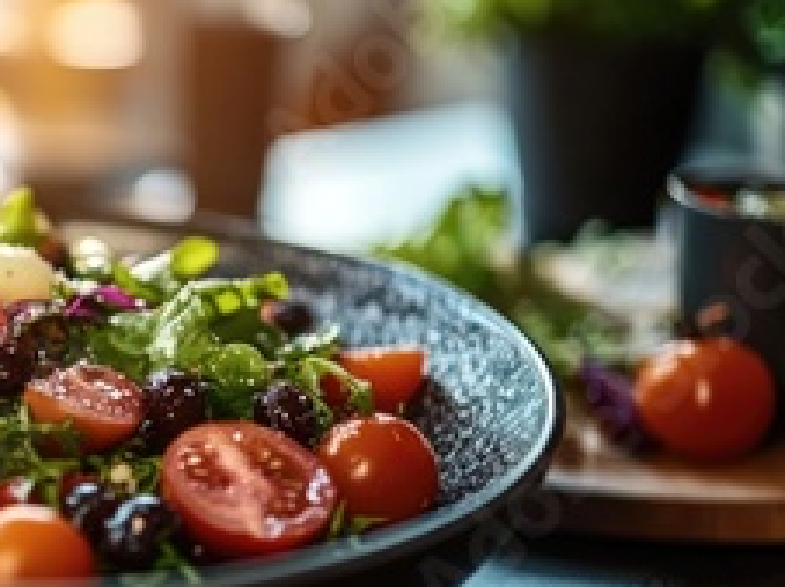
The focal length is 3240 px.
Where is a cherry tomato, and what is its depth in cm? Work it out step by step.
Position in the image: (244, 488)
Edges: (164, 463), (331, 512)
Apparent size = sqrt((331 - 164)^2 + (512 - 463)^2) = 174 px
True size ≈ 3.9 cm
Distance = focal length * true size / apparent size = 3240 * 3.9 / 174 = 72.6 cm
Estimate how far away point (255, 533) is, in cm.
72.0
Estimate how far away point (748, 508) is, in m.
0.889
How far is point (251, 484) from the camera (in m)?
0.731
